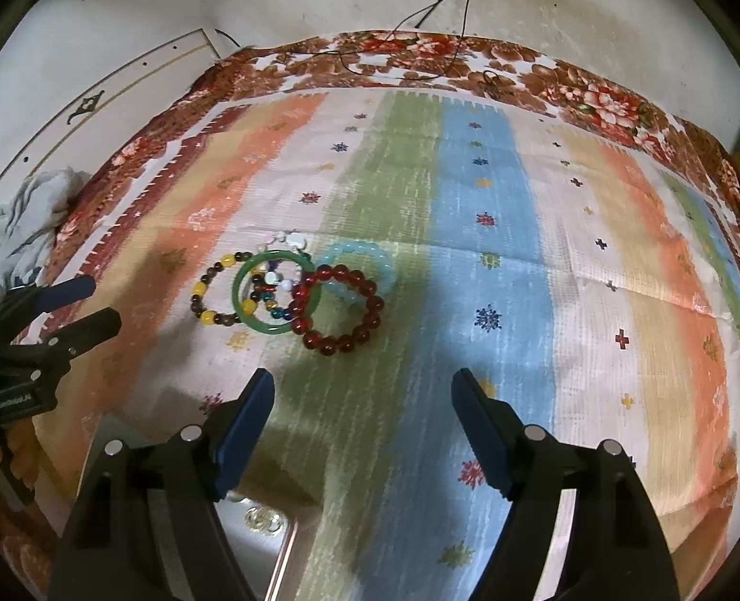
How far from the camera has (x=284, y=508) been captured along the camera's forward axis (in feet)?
0.51

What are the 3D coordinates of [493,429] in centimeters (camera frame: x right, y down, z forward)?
(3.7, 3.8, 7.7)

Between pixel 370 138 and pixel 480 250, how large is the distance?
24.3 centimetres

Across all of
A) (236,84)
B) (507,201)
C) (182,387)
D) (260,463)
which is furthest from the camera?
(236,84)

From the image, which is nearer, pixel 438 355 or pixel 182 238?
pixel 438 355

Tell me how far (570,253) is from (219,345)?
34.3 cm

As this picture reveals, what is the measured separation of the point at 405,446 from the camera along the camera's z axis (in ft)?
0.58

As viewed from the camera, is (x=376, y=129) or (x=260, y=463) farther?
(x=376, y=129)

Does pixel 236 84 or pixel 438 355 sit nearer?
pixel 438 355

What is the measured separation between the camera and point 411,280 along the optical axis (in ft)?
0.81

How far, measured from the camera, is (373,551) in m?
0.14

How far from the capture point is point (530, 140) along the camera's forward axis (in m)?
0.37

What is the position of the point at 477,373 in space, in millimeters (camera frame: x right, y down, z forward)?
(78, 53, 200)

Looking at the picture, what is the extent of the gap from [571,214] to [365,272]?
0.843 feet

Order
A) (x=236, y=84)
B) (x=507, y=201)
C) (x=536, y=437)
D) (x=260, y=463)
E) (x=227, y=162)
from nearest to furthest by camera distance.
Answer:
1. (x=536, y=437)
2. (x=260, y=463)
3. (x=507, y=201)
4. (x=227, y=162)
5. (x=236, y=84)

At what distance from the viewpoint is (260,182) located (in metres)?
0.34

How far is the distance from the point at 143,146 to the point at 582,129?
3.257 ft

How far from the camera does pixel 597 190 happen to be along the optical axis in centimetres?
30.8

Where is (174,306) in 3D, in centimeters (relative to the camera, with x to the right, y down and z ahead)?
(-19.0, 0.6, 24.3)

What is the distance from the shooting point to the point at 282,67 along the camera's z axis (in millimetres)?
610

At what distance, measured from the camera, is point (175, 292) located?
0.25 metres

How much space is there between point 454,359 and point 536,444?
0.465 feet

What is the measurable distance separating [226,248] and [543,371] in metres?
0.32
